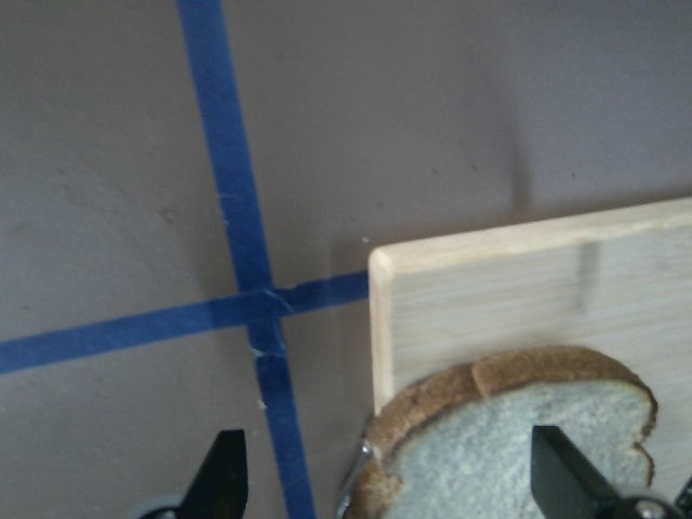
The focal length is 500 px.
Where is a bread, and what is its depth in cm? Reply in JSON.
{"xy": [450, 440], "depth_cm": 14.5}
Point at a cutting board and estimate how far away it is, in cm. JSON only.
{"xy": [599, 281], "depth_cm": 15.1}
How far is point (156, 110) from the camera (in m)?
0.121
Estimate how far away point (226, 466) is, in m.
0.125
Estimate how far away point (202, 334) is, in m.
0.146
